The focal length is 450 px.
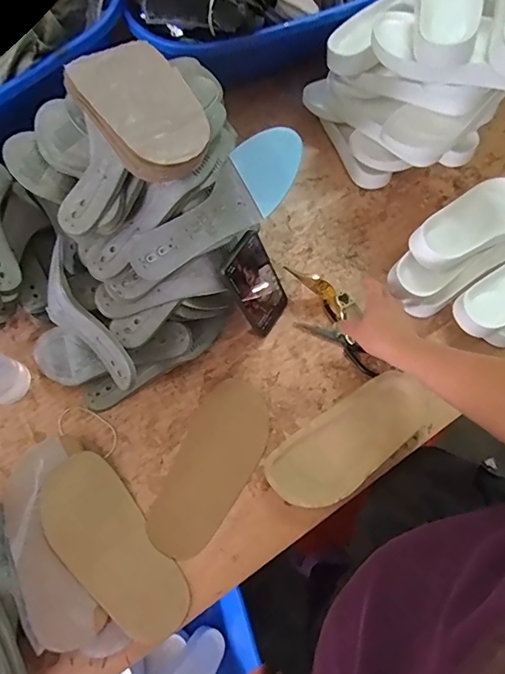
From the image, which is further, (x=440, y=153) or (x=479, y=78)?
(x=440, y=153)

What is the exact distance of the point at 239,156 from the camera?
21.49 inches

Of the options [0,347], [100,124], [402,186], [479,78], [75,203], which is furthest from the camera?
[402,186]

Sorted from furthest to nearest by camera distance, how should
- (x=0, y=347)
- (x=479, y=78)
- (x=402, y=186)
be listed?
(x=402, y=186) → (x=0, y=347) → (x=479, y=78)

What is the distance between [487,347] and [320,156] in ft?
1.44

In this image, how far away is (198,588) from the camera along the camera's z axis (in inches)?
22.87

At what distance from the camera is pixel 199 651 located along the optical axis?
0.97 m

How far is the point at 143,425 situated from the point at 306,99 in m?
0.63

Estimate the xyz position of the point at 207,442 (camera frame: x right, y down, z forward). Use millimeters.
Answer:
(-64, 151, 648)

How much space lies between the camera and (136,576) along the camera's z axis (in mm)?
573

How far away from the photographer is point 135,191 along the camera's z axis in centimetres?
54.0

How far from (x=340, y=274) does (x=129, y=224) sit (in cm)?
34.6

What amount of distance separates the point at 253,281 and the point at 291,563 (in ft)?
2.97

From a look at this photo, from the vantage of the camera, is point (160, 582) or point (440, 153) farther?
point (440, 153)

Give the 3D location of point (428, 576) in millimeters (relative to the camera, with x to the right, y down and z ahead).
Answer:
(125, 169, 321)

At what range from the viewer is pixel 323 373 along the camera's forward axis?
0.68 metres

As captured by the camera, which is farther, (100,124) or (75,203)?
(75,203)

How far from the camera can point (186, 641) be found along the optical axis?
0.98 m

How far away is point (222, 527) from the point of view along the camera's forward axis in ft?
1.99

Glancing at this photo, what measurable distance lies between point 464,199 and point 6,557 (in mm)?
792

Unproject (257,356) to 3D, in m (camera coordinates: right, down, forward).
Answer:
(0.008, 0.030, 0.695)

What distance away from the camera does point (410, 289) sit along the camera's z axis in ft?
2.17

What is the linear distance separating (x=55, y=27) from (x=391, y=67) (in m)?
0.48
